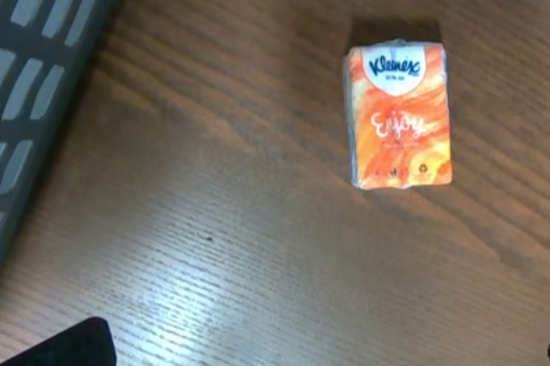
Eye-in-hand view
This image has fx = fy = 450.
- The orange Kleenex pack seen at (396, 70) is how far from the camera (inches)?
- 9.0 in, roughly.
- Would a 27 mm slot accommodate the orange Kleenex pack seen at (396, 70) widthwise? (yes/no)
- No.
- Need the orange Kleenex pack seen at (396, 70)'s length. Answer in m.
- It's about 0.076 m long.
